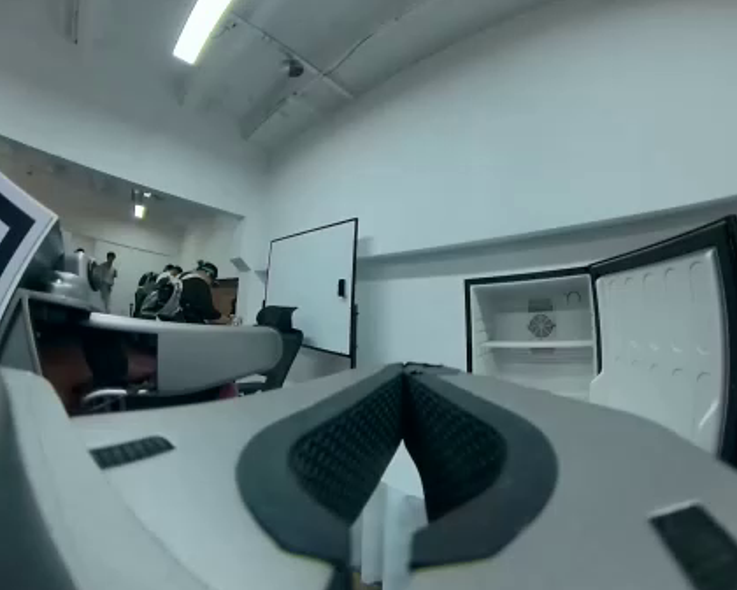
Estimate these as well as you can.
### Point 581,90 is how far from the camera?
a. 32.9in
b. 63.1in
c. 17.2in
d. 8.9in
a.

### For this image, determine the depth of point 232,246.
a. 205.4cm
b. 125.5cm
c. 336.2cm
c.

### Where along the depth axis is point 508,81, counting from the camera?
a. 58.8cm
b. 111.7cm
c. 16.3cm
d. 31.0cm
b.

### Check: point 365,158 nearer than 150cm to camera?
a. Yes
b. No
b.

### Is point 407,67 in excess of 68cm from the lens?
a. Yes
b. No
a.

